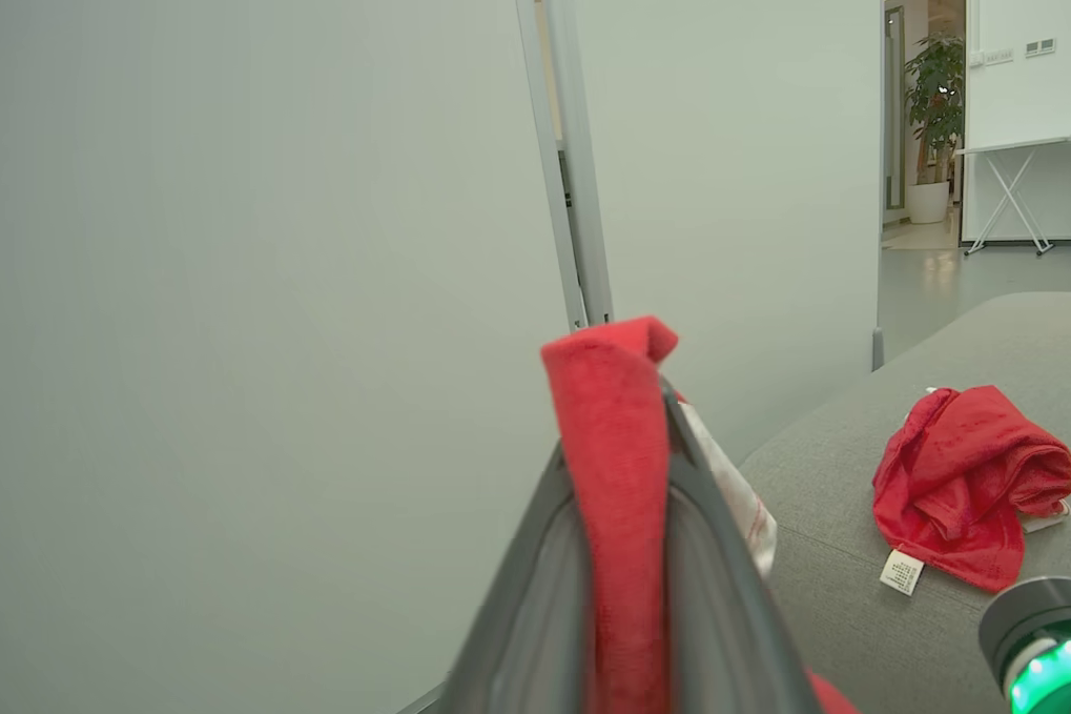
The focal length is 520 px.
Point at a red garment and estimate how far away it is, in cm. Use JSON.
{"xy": [976, 466], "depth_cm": 41.6}
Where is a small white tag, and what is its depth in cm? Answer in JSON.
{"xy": [902, 569], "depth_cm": 40.3}
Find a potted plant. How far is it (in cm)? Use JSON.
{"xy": [934, 101], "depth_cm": 400.7}
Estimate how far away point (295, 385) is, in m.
0.503
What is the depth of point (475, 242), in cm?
60.8
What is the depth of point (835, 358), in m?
1.212
